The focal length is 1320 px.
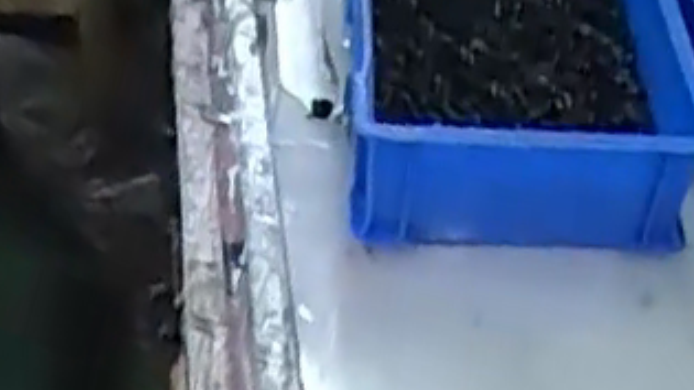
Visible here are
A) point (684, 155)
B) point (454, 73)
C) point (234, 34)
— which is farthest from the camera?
point (234, 34)

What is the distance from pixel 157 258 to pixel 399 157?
0.97 meters

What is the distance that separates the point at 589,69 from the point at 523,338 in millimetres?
154

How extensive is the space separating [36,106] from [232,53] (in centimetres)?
82.4

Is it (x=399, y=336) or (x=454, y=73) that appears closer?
(x=399, y=336)

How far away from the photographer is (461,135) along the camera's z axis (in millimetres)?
506

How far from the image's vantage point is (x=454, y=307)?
1.737ft

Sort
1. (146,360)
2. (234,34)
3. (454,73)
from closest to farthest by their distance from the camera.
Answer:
(454,73) < (234,34) < (146,360)

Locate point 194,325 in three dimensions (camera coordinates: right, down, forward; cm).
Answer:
(-5.7, 4.9, 50.2)

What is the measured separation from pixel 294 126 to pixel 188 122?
0.160 ft

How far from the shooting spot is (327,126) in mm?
589

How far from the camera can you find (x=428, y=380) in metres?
0.50

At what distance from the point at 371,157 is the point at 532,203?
69 mm

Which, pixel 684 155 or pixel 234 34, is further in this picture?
pixel 234 34

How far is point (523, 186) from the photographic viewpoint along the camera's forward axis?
520 millimetres

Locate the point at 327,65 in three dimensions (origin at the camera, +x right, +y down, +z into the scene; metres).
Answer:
(-0.009, -0.061, 0.626)

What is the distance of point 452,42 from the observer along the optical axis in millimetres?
590

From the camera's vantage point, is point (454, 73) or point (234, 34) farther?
point (234, 34)

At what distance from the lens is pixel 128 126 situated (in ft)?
4.79

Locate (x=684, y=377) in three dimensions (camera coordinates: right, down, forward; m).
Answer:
(0.128, 0.069, 0.487)

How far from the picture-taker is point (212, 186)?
55.8 cm

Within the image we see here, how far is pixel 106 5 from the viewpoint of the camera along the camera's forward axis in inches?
55.29

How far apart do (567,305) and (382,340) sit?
2.94 inches
